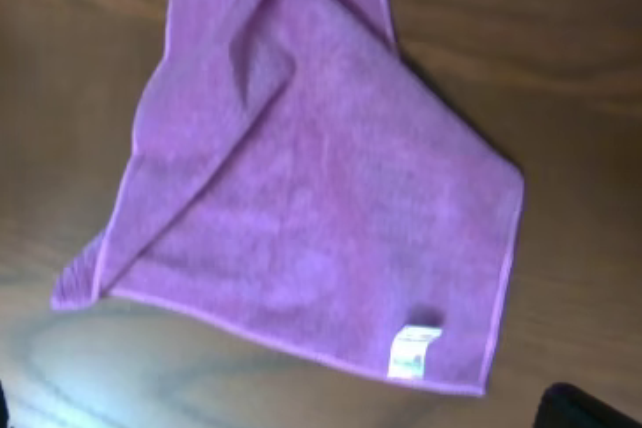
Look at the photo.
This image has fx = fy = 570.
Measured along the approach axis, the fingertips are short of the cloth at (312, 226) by 9.3 inches.
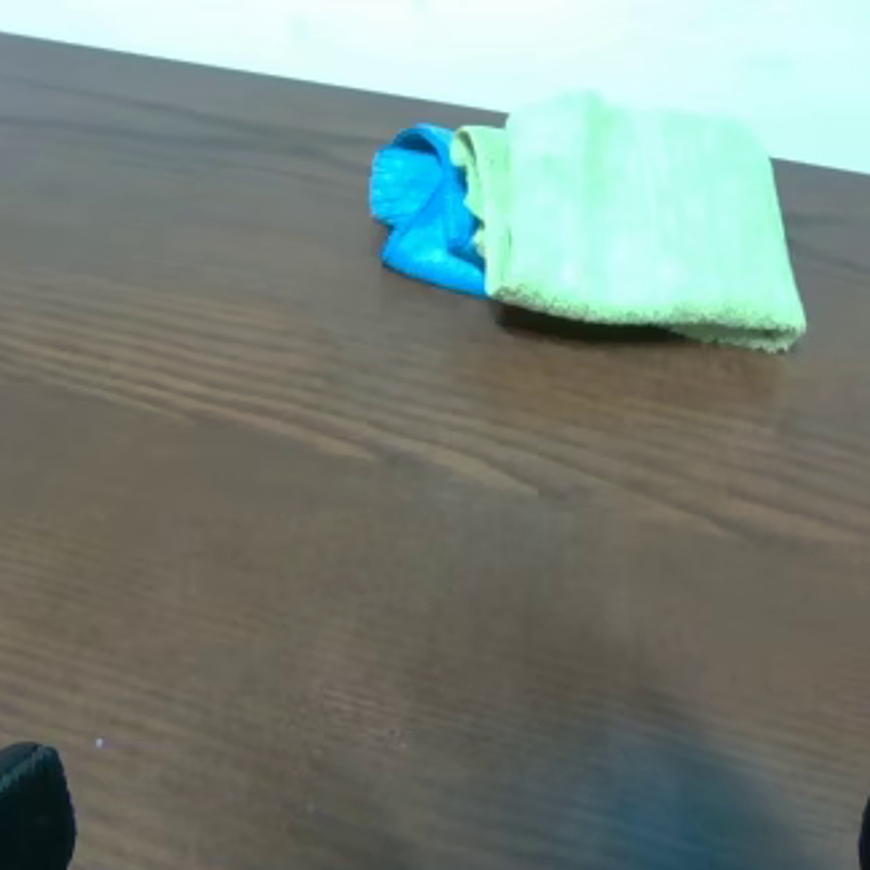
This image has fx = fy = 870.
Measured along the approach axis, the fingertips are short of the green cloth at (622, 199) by 12.9 inches.
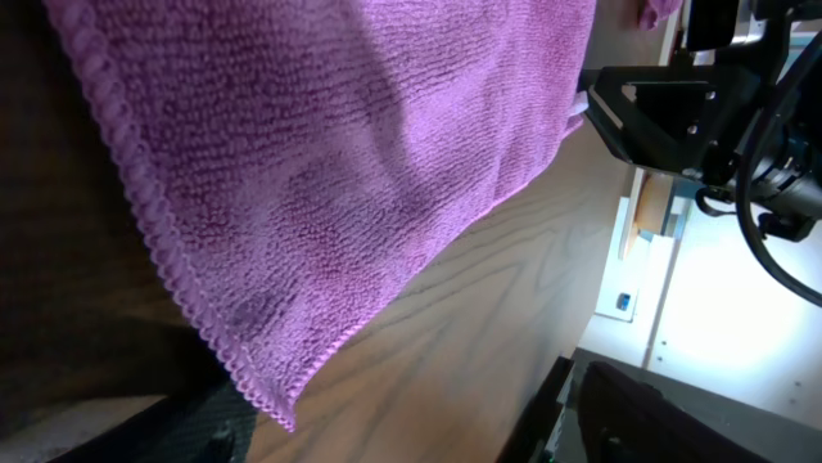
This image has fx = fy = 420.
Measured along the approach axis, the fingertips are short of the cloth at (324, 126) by 0.9 inches.
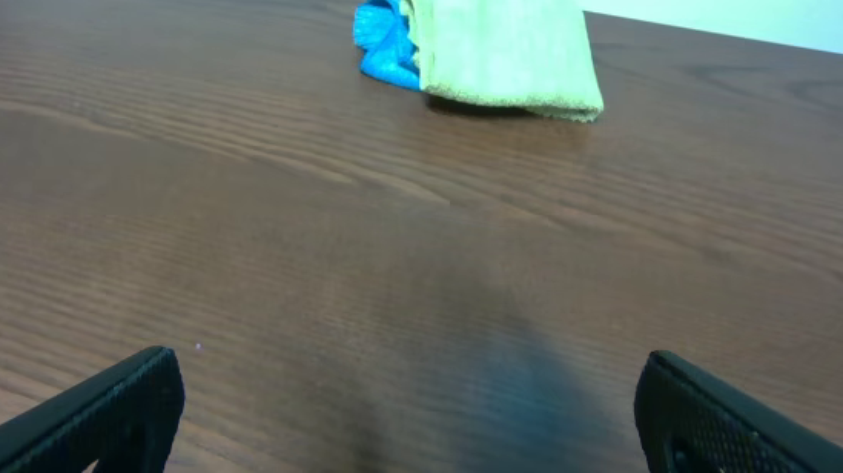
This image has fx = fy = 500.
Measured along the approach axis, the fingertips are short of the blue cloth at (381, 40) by 14.5 inches.
